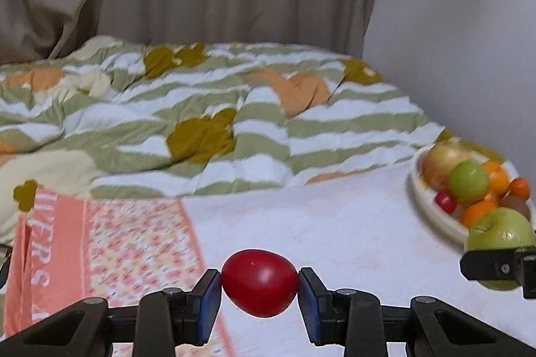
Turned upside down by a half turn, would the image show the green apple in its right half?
no
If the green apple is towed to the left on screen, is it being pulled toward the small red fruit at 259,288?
yes
